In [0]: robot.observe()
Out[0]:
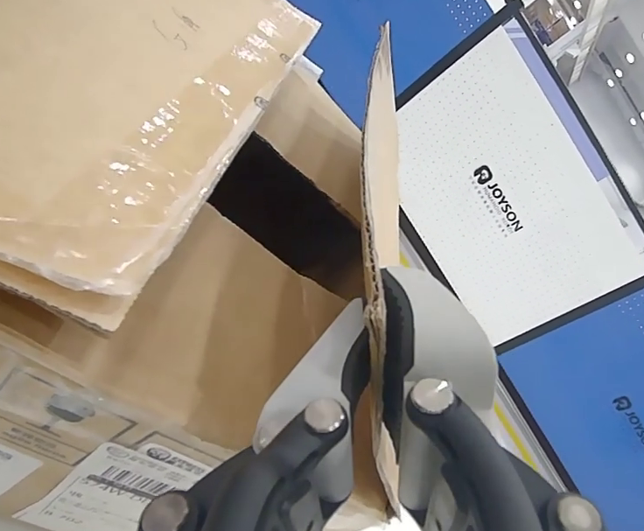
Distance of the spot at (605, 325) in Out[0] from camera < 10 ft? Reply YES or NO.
YES
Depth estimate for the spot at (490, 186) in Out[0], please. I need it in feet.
about 7.2 ft
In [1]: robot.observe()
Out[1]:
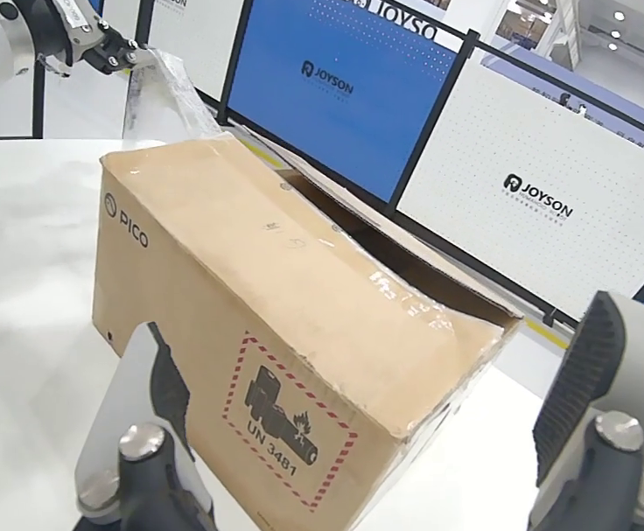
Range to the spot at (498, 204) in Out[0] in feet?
about 7.2 ft
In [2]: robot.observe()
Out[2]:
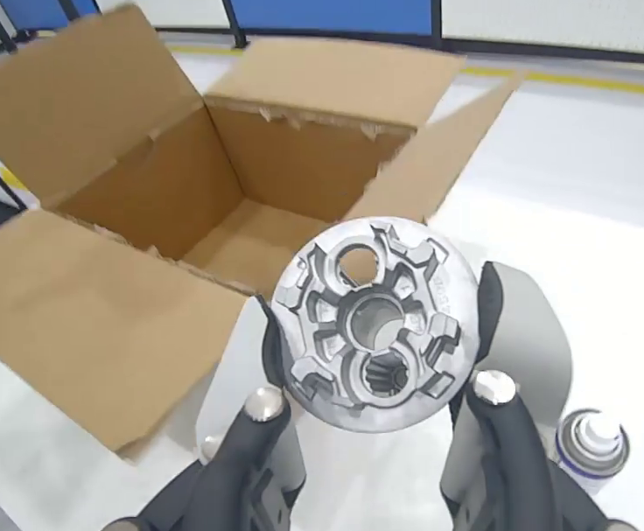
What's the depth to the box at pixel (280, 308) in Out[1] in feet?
about 0.9 ft
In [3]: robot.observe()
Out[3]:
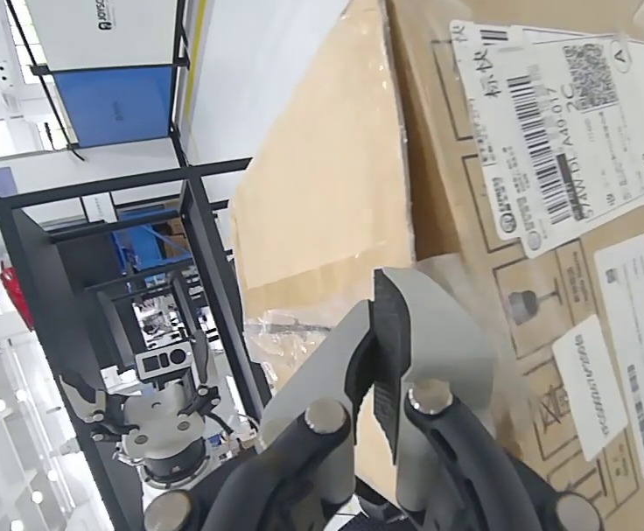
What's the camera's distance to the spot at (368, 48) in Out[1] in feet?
about 8.3 ft
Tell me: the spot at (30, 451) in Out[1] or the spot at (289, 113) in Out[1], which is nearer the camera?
the spot at (30, 451) in Out[1]
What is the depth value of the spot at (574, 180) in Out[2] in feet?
about 4.9 ft
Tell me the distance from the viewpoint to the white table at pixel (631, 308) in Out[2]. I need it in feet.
about 1.3 ft
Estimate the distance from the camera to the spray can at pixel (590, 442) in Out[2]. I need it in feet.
about 0.7 ft
